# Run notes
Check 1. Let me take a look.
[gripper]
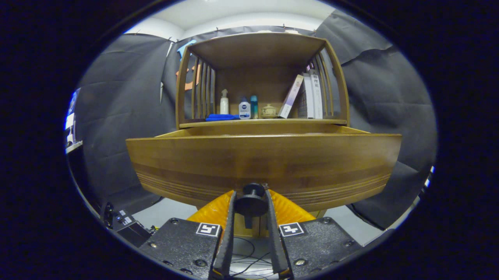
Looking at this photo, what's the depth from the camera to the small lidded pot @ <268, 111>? From the viewpoint of this photo, the small lidded pot @ <268, 111> is 23.4 in away.
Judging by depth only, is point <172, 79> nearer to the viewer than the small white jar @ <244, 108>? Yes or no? no
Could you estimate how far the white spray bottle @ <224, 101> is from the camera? The distance between the lens and the white spray bottle @ <224, 101> is 24.9 in.
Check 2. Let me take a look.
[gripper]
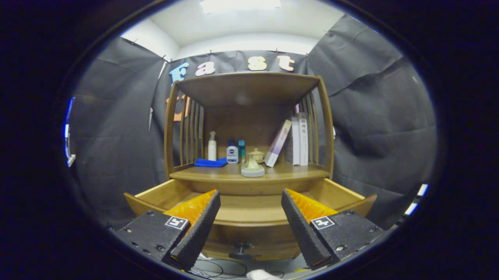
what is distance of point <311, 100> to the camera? The camera is separated from point <311, 100> by 18.0 in.
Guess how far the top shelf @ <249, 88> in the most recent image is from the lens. The distance between the camera and the top shelf @ <249, 88> in the most recent image comes out to 18.8 in.
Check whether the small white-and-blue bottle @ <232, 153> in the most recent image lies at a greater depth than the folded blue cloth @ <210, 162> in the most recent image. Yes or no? yes
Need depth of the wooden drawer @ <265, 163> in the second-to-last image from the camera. The wooden drawer @ <265, 163> in the second-to-last image sits 5.6 in from the camera.
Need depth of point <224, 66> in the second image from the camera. Along the camera's viewing axis, point <224, 66> in the second image is 44.3 in out.
